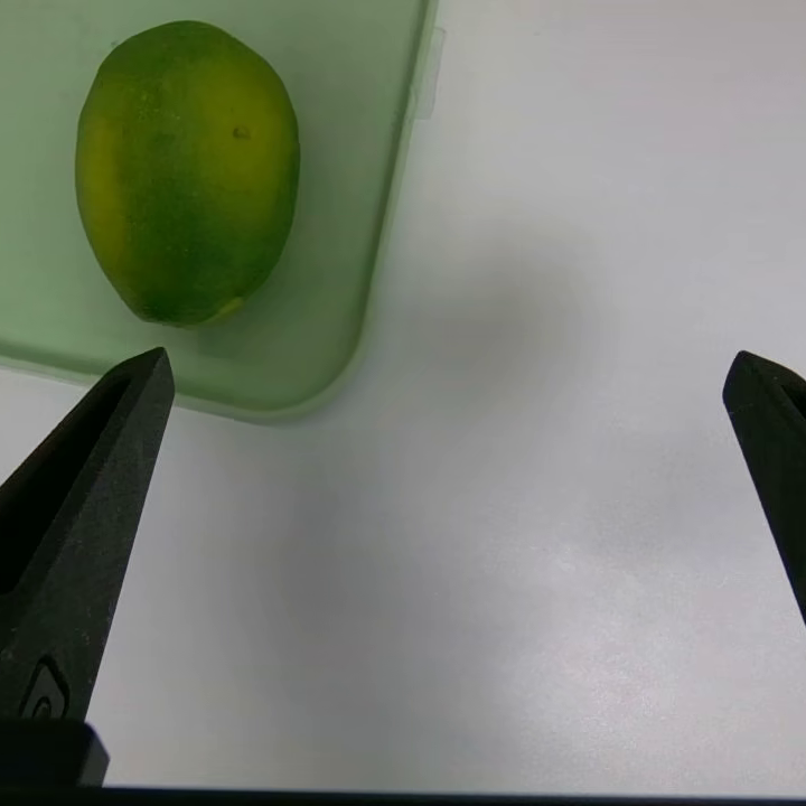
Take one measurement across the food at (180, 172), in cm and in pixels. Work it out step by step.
Real span ≈ 5.9 cm
Endpoints: (75, 162), (298, 184)
Apparent span = √((298 − 75)² + (184 − 162)²) = 224 px
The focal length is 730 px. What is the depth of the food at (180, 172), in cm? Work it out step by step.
Distance from the camera = focal length × real span ÷ apparent span = 730 × 5.9 ÷ 224 = 19.2 cm
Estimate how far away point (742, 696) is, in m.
0.23
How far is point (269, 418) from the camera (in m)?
0.25
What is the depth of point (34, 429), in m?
0.26
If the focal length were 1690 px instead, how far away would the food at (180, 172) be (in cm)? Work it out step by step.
Distance from the camera = focal length × real span ÷ apparent span = 1690 × 5.9 ÷ 224 = 44.5 cm
